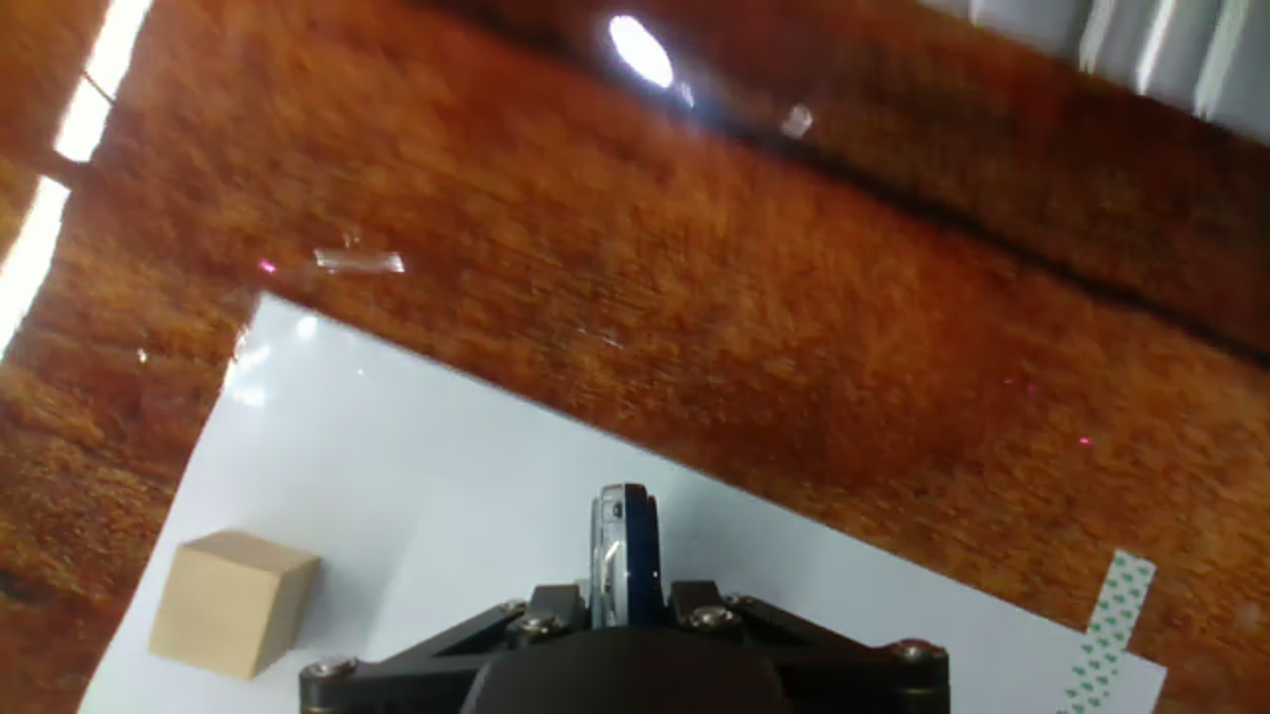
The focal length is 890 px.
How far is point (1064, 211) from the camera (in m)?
0.281
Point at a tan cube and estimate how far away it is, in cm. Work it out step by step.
Location: (241, 578)
Opposite edges: (212, 669), (253, 537)
Apparent size = √((253 - 212)² + (669 - 537)²) = 138 px
Actual size ≈ 3.7 cm
Depth = focal length × actual size / apparent size = 890 × 3.7 / 138 = 23.9 cm
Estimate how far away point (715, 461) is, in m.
0.275
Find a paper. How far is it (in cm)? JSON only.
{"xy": [372, 459], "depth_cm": 27.3}
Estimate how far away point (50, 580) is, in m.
0.271
